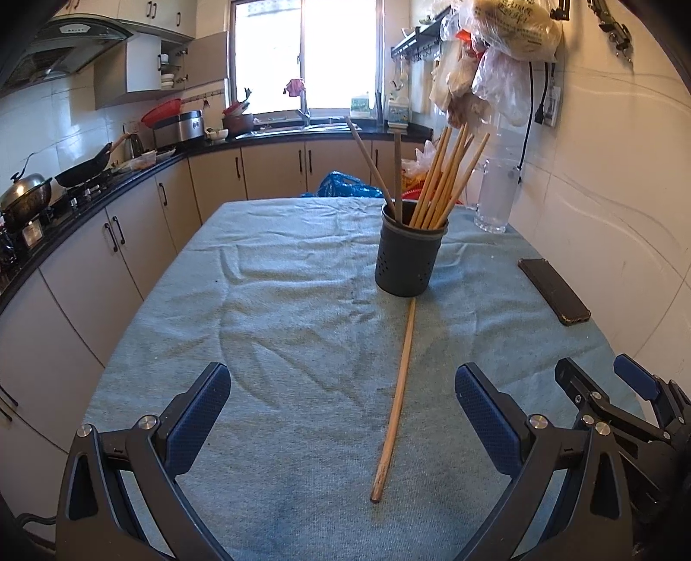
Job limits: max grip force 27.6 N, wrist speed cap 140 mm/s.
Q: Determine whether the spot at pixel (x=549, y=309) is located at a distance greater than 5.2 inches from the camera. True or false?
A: True.
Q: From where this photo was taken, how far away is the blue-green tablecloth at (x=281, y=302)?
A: The distance from the camera to the blue-green tablecloth at (x=281, y=302) is 12.6 inches.
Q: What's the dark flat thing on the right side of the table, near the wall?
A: It looks like a smartphone.
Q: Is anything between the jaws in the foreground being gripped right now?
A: No, the jaws are open and not holding anything.
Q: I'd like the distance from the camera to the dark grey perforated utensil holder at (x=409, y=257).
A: The photo places the dark grey perforated utensil holder at (x=409, y=257) at a depth of 11.7 inches.
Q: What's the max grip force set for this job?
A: Max grip force is 27.6 N.
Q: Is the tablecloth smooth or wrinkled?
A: It's wrinkled, with creases across it.
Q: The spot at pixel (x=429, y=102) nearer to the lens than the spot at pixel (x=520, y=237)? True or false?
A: False.
